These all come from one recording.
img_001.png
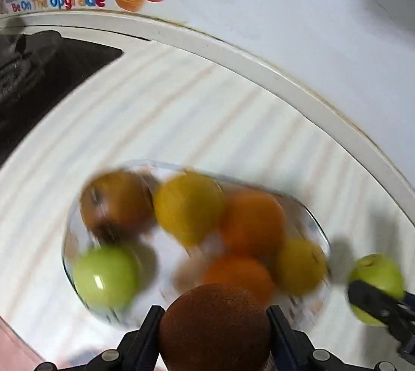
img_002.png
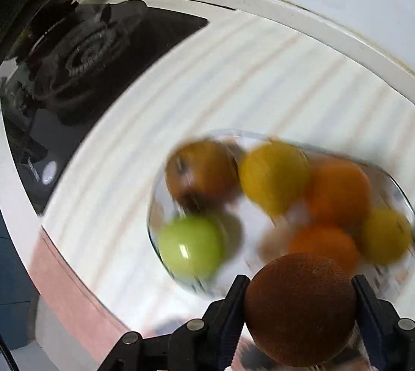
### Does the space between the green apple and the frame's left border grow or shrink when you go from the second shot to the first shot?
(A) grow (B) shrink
(B) shrink

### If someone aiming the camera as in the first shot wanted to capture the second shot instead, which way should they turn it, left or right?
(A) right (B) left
(B) left

